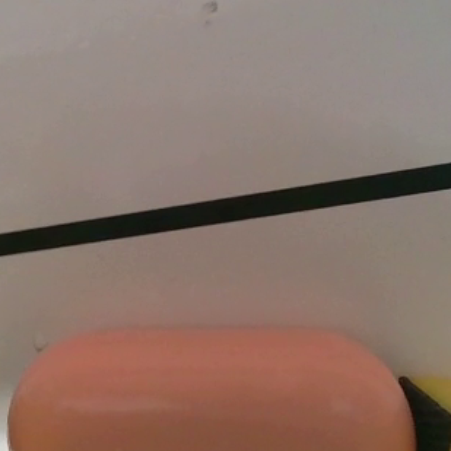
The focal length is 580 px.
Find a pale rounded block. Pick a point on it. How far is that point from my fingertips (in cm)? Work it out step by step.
Where the fingertips would meet: pixel (171, 411), depth ≈ 9.3 cm
Pale rounded block: pixel (153, 434), depth ≈ 8.0 cm
Ahead = object depth − fingertip depth = 8.0 − 9.3 = -1.3 cm
Right of the fingertips ≈ -0.3 cm
Down from the fingertips ≈ -0.2 cm
Total distance = √(ahead² + right² + down²) = √((-1.3)² + (-0.3)² + (-0.2)²) = 1.3 cm
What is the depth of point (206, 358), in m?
0.083
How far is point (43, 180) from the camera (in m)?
0.098
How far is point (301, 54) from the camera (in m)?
0.089
